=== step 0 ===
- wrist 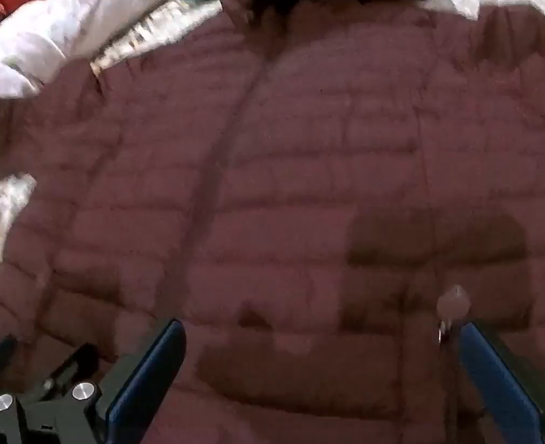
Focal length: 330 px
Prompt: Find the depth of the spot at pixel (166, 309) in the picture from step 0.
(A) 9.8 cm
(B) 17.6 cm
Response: B

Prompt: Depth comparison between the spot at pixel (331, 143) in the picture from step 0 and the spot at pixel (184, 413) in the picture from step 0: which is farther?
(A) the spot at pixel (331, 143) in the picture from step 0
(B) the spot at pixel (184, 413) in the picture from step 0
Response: A

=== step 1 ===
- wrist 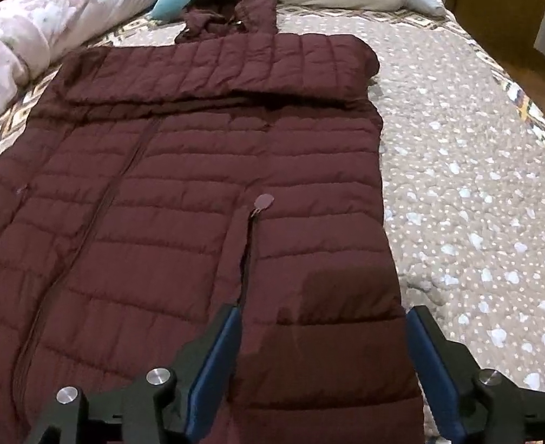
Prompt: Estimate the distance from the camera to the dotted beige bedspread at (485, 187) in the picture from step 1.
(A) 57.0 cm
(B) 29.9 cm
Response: B

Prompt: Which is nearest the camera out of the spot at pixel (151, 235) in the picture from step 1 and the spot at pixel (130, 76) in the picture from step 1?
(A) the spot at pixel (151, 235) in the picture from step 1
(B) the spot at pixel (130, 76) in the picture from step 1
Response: A

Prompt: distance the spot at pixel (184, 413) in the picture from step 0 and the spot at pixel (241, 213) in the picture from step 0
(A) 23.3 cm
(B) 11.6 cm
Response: B

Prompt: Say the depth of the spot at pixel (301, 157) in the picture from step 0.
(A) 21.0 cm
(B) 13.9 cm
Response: A

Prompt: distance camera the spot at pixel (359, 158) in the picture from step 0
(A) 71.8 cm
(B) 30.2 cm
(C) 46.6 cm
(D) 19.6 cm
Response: D

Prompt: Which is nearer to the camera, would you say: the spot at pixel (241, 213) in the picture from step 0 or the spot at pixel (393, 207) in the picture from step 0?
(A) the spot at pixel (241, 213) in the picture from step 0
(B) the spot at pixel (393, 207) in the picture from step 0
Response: B

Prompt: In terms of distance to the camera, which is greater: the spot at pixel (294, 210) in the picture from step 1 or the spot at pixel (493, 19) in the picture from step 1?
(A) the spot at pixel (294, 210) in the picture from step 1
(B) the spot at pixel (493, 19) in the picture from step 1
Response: B

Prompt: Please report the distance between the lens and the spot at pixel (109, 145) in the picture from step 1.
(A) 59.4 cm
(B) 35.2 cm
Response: B

